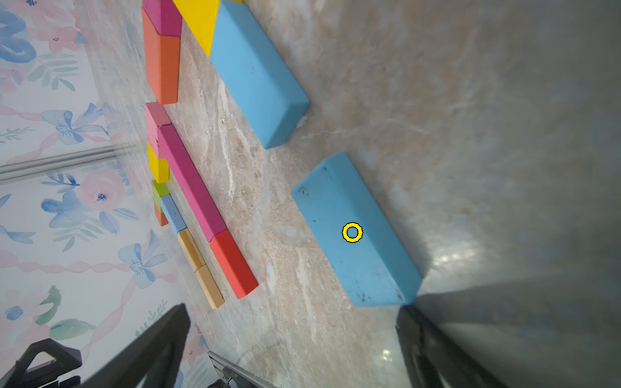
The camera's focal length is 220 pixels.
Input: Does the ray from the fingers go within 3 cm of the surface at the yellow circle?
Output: No.
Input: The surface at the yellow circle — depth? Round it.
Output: 9 cm, roughly.
